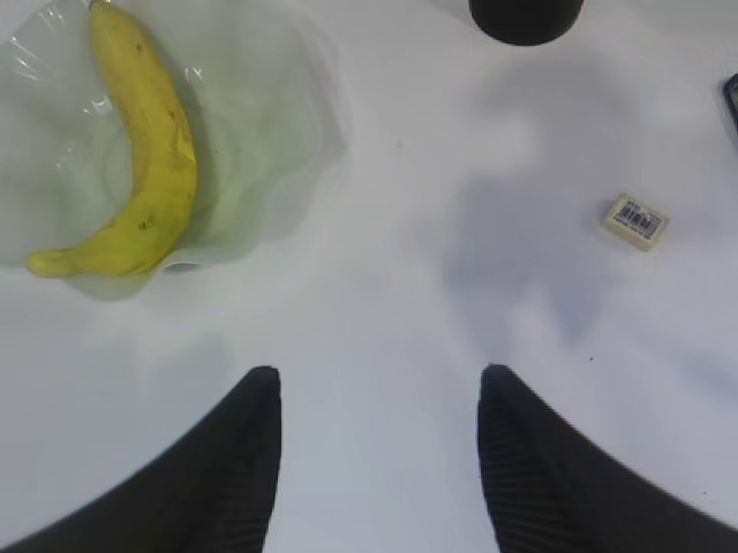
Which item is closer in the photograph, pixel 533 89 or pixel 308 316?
pixel 308 316

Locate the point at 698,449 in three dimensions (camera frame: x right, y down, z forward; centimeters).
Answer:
(17.7, 10.4, 30.8)

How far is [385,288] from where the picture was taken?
1.146ft

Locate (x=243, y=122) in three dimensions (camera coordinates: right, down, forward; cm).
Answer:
(-8.6, -9.3, 39.0)

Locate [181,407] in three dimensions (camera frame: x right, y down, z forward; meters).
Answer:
(-0.110, 0.087, 0.333)

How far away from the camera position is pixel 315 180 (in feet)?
1.238

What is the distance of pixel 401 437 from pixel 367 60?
257mm

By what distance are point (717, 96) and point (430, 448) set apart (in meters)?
0.296

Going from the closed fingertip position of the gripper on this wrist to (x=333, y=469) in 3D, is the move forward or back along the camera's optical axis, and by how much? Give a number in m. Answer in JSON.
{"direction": "forward", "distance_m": 0.196}

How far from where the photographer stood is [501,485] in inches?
4.03

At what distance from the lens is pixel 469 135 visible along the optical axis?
381 mm

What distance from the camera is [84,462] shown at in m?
0.326

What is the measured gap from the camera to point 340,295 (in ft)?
1.147

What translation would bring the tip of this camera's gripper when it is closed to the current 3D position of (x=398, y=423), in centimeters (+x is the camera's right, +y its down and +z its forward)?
(1.4, 6.2, 20.2)

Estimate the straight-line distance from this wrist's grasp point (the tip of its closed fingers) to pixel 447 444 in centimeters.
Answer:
21.3

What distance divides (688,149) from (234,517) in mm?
375

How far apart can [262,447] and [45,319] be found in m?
0.312

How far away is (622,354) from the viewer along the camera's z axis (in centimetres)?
32.7

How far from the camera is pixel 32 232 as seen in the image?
338 millimetres

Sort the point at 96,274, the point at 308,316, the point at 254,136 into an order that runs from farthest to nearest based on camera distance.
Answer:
the point at 254,136 > the point at 308,316 > the point at 96,274

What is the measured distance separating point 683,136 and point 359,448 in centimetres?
28.4

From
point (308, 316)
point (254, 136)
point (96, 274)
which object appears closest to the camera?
point (96, 274)

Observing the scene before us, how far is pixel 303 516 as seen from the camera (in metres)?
0.309

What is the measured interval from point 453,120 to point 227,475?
1.102ft

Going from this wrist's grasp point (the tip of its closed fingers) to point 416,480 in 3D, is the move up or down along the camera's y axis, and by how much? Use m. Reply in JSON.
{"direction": "down", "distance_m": 0.090}

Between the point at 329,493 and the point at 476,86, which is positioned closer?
the point at 329,493

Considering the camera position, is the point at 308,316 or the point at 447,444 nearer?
the point at 447,444
